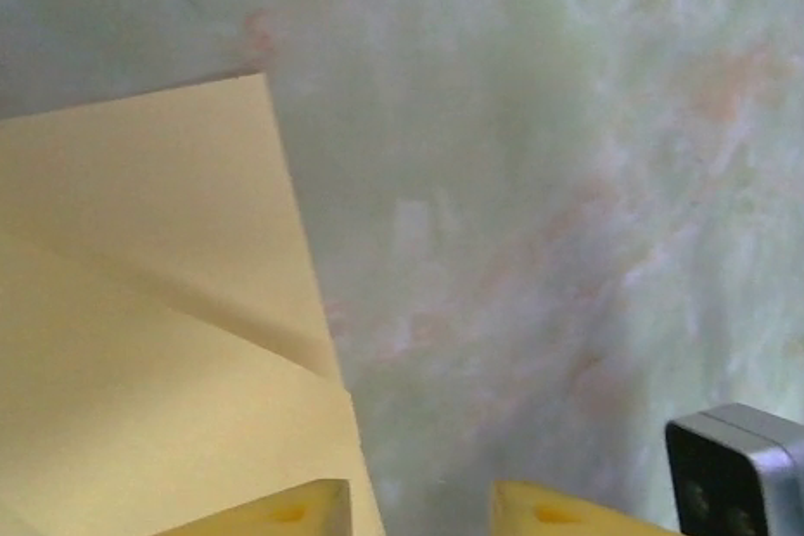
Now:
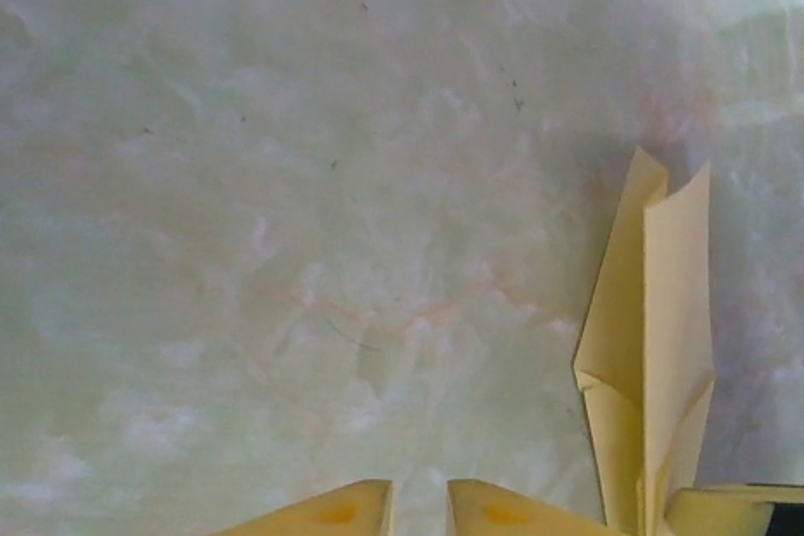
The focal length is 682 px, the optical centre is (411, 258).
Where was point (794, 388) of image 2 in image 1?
[651, 286]
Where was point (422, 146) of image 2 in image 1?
out of view
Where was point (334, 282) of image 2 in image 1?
out of view
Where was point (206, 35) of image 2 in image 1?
out of view
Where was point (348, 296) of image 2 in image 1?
out of view
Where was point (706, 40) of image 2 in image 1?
out of view
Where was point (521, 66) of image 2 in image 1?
out of view
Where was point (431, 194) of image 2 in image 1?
out of view
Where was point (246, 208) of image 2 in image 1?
out of view
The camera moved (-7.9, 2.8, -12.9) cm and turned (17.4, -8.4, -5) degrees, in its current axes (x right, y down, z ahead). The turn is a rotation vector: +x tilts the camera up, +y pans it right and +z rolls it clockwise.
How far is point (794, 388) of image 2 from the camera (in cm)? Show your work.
In image 1: (651, 286)
Lens distortion: small
Corrected for the turn = (651, 286) rotated by (-17.4, 8.4, 5) degrees = (779, 542)
Shift in y = 542 - 388 = 154 px
Pixels from centre = 542 - 258 = 284 px
Depth = (focal length * move down - pixels from centre * move ahead) / shift = (682 * 2.8 - 284 * (-12.9)) / 154 = (1909.6 - (-3663.6)) / 154 = 5573.2 / 154 = 36.2 cm
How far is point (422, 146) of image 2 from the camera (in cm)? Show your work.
In image 1: out of view, so can't triangulate
Depth ~ 20.9 cm
